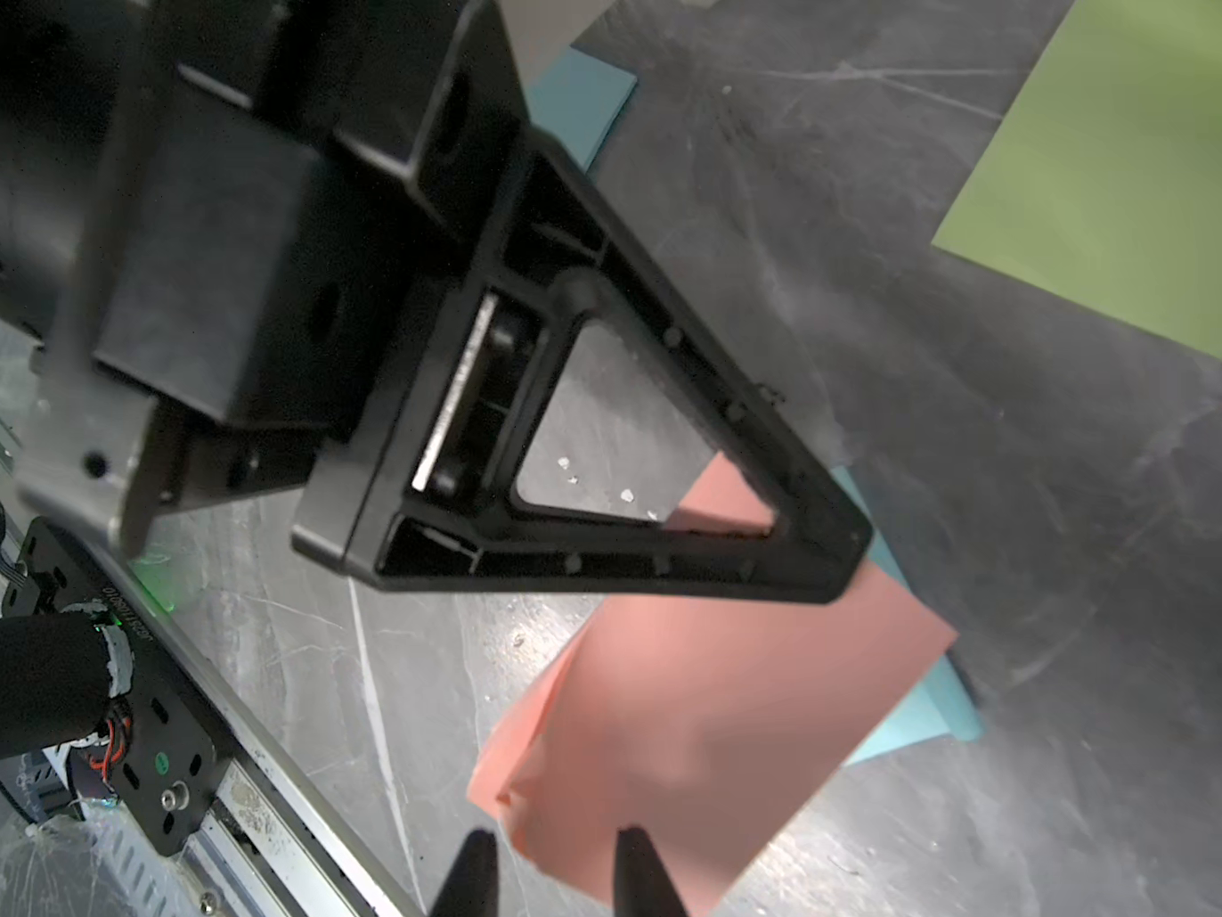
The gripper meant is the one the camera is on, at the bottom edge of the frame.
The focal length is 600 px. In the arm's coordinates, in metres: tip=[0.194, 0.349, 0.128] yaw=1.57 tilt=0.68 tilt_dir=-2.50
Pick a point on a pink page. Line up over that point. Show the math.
Pink page: at (698, 710)
Spot straight below the gripper: (573, 832)
Offset right in the picture ≈ 0.020 m
Offset up in the picture ≈ 0.020 m
Picture right, in the arm's axes = (cos(yaw), sin(yaw)) = (cos(1.57), sin(1.57)) = (0.001, 1.000)
Picture up, in the arm's axes = (-sin(yaw), cos(yaw)) = (-1.000, 0.001)
Move = offset right × picture right + offset up × picture up = 0.020 × (0.001, 1.000) + 0.020 × (-1.000, 0.001) = (-0.020, 0.020) m
New position = tip + move = (0.194, 0.349) + (-0.020, 0.020) = (0.174, 0.369) m
Length of the move = √((-0.020)² + 0.020²) = 0.028 m
Lined up to begin with (within 0.02 m)? 0.028 ≥ 0.02, so no
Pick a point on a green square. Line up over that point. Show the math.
Green square: at (1173, 165)
Spot straight below the gripper: (573, 832)
Offset right in the picture ≈ 0.122 m
Offset up in the picture ≈ 0.139 m
Picture right, in the arm's axes = (cos(yaw), sin(yaw)) = (cos(1.57), sin(1.57)) = (0.001, 1.000)
Picture up, in the arm's axes = (-sin(yaw), cos(yaw)) = (-1.000, 0.001)
Move = offset right × picture right + offset up × picture up = 0.122 × (0.001, 1.000) + 0.139 × (-1.000, 0.001) = (-0.139, 0.122) m
New position = tip + move = (0.194, 0.349) + (-0.139, 0.122) = (0.055, 0.471) m
Length of the move = √((-0.139)² + 0.122²) = 0.185 m
Lined up to begin with (within 0.02 m)? 0.185 ≥ 0.02, so no
